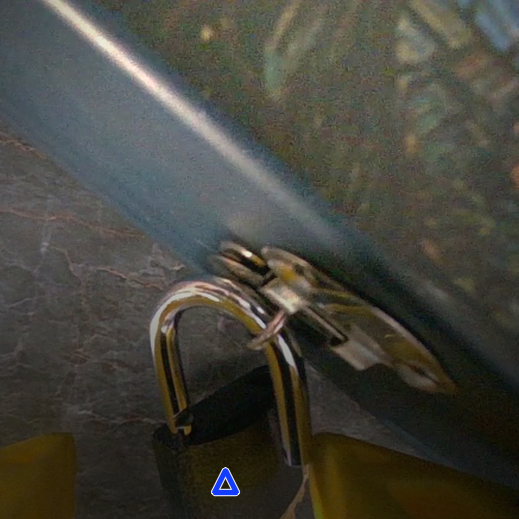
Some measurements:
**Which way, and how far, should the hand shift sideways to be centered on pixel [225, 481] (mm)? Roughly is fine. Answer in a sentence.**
Compared with the fingertips, pixel [225, 481] sits off to the side by 5 millimetres to the right.

